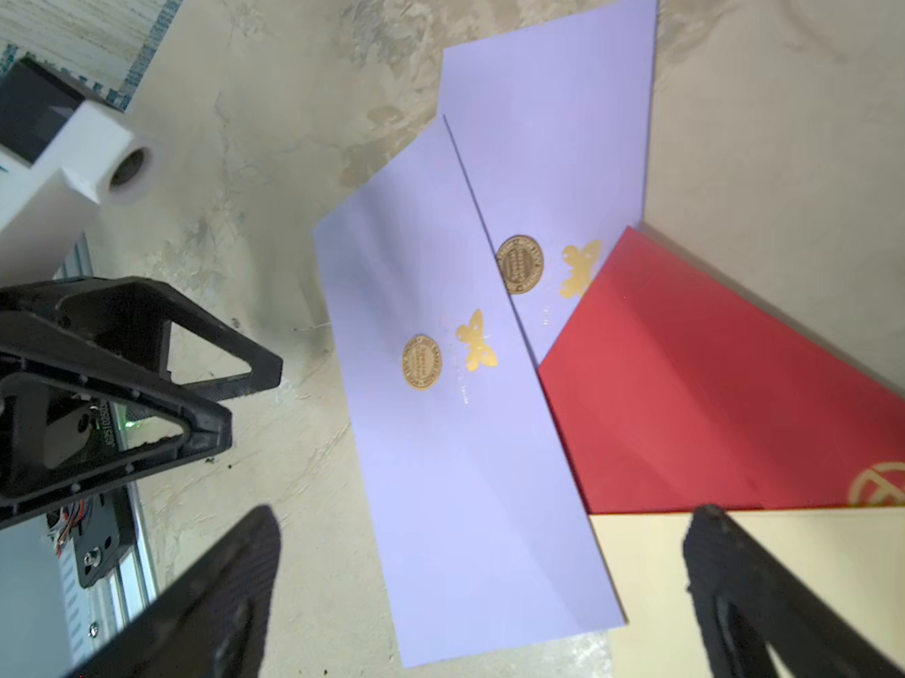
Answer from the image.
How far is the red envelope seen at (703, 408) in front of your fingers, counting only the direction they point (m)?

0.063

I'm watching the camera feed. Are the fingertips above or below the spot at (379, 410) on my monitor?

below

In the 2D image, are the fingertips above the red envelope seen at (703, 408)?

no

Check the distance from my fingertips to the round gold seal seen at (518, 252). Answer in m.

0.129

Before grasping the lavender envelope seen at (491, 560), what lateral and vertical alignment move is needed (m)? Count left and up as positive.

-0.003, -0.095

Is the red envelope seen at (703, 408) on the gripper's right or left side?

right

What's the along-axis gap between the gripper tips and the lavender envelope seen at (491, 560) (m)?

0.061

